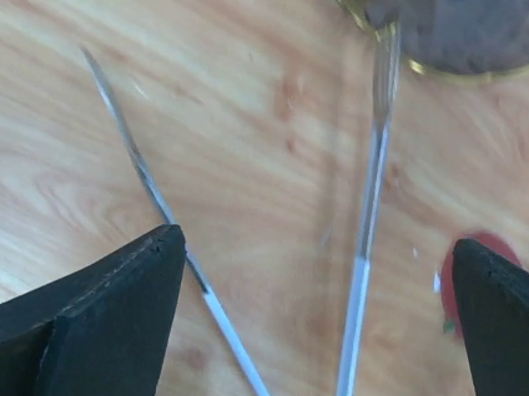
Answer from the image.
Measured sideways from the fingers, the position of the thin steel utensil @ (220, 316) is 6.0 cm to the left.
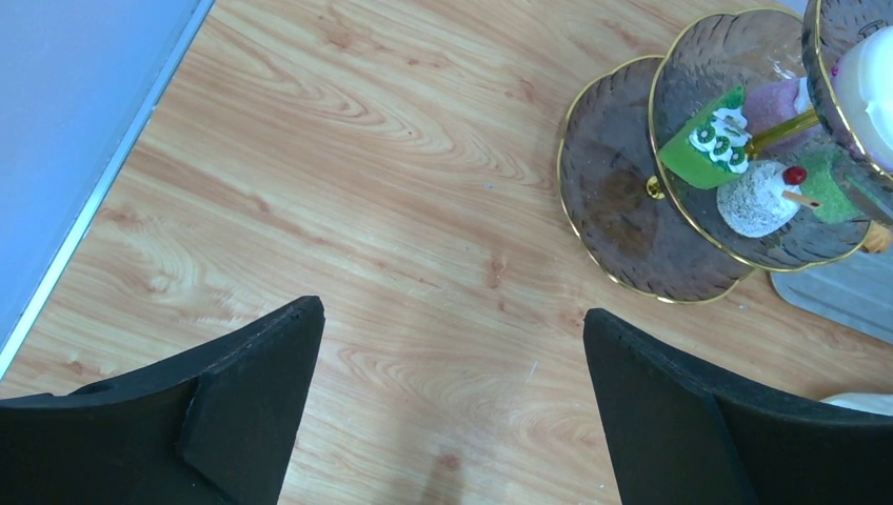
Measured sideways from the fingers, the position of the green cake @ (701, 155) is 16.3 cm to the right.
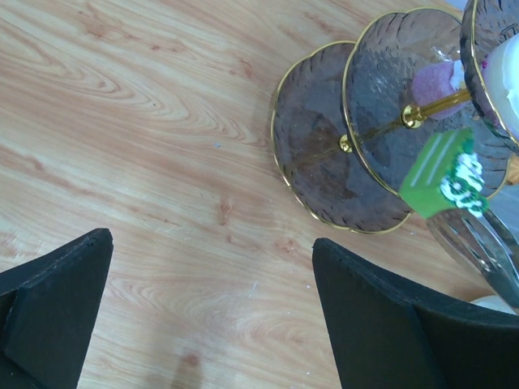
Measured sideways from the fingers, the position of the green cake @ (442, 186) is 15.6 cm to the right.
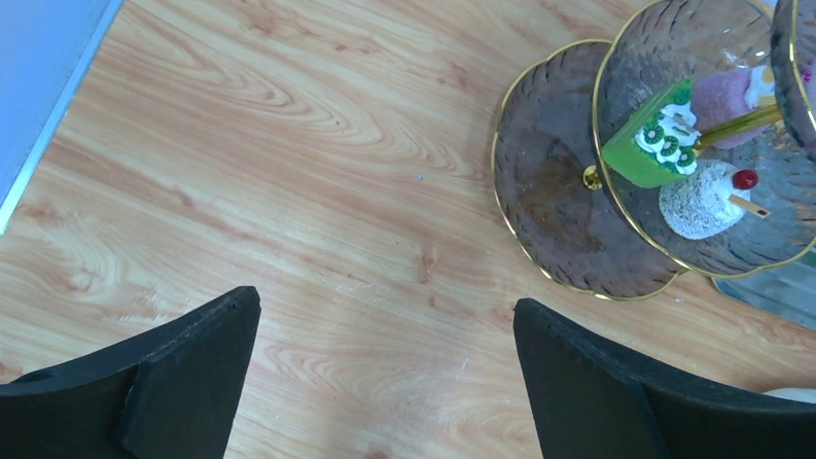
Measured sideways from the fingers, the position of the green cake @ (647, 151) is 16.2 cm to the right.
